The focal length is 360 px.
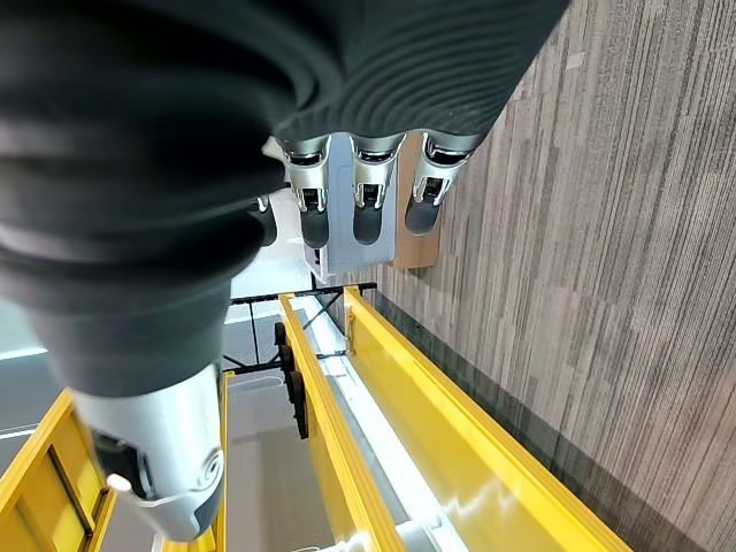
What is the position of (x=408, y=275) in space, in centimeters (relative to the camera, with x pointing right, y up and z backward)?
(20.3, 6.3, -126.5)

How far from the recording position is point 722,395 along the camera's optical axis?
47.3 centimetres

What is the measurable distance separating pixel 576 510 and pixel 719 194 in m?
0.48

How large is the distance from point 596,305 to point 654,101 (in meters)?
0.31

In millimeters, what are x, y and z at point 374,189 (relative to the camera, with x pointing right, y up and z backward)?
(11, 48, -167)

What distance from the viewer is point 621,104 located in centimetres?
53.5

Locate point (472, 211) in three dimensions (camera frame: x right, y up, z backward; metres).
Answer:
(0.298, 0.203, -0.891)

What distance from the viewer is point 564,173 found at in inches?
25.37

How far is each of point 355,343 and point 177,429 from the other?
1472 mm

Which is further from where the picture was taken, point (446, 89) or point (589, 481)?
point (589, 481)

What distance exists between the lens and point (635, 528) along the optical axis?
2.019 feet

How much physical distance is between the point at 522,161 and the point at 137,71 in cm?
81.2

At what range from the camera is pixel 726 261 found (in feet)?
1.48

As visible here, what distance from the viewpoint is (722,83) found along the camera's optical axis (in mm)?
420

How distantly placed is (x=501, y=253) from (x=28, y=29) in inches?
34.36

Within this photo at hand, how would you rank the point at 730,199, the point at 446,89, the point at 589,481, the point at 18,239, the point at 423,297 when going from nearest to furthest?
the point at 18,239
the point at 446,89
the point at 730,199
the point at 589,481
the point at 423,297

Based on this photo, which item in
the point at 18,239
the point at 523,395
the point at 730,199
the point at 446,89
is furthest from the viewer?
the point at 523,395

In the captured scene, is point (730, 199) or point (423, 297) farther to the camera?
point (423, 297)

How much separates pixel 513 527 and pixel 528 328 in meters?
0.38

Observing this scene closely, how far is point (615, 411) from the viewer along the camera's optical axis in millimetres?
620

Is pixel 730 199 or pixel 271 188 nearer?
pixel 271 188

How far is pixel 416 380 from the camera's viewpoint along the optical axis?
3.219 ft

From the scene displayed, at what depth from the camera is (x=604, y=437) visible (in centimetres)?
65.0
